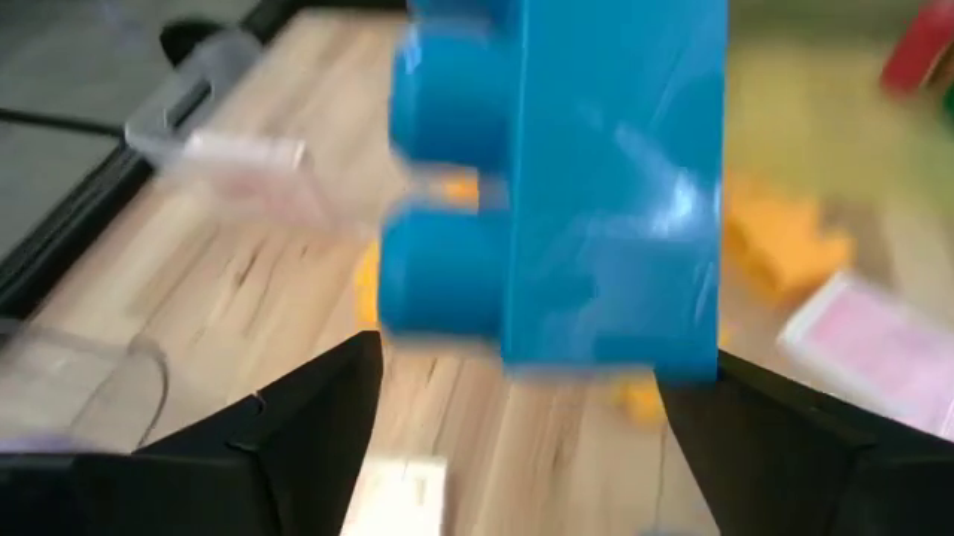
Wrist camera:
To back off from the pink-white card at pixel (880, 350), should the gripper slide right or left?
Left
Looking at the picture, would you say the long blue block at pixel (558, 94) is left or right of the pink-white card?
Left
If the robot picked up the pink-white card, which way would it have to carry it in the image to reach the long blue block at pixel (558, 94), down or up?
Up
